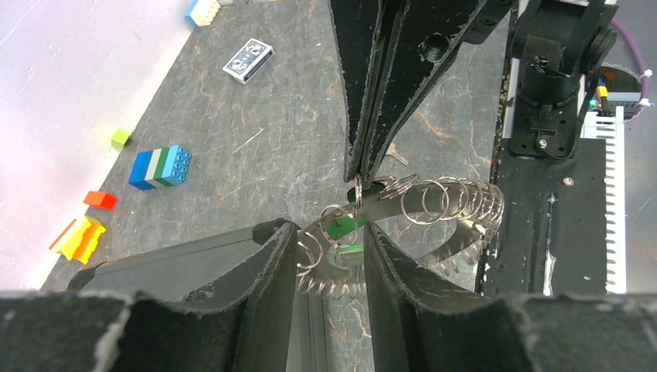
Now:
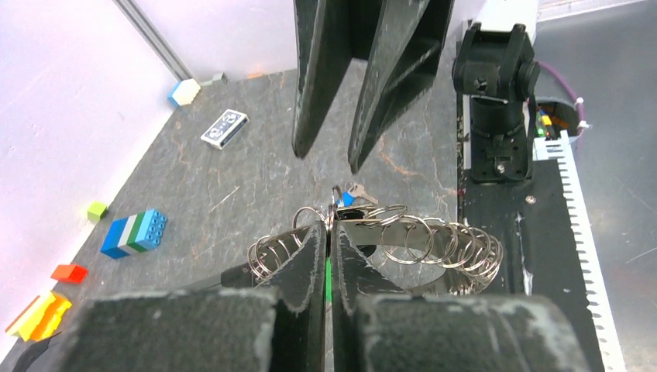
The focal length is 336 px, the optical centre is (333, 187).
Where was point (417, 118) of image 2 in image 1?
[458, 72]
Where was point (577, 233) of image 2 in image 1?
[610, 222]
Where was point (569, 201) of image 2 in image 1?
[608, 187]
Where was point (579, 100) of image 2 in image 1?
[647, 72]
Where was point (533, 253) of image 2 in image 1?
[560, 237]
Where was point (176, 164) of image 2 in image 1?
[197, 95]
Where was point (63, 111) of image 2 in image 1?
[77, 30]
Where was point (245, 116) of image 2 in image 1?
[270, 48]
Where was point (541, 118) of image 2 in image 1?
[597, 90]
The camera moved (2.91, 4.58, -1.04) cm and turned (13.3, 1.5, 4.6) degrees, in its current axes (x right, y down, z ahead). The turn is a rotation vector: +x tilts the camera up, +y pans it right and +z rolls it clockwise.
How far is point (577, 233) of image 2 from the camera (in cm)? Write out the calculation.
In image 1: (610, 222)
Lens distortion: small
With the camera's turn undone = (610, 222) rotated by (-13.3, -1.5, -4.6) degrees = (612, 279)
Shift in y = 279 - 233 = 46 px
Pixels from centre = 279 - 187 = 92 px
Depth = (focal length * move down - pixels from centre * move ahead) / shift = (336 * 4.58 - 92 * (-1.04)) / 46 = (1538.88 - (-95.68)) / 46 = 1634.56 / 46 = 35.5 cm
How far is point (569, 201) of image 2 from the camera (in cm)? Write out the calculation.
In image 1: (608, 187)
Lens distortion: small
With the camera's turn undone = (608, 187) rotated by (-13.3, -1.5, -4.6) degrees = (601, 243)
Shift in y = 243 - 201 = 42 px
Pixels from centre = 243 - 187 = 56 px
Depth = (focal length * move down - pixels from centre * move ahead) / shift = (336 * 4.58 - 56 * (-1.04)) / 42 = (1538.88 - (-58.24)) / 42 = 1597.12 / 42 = 38.0 cm
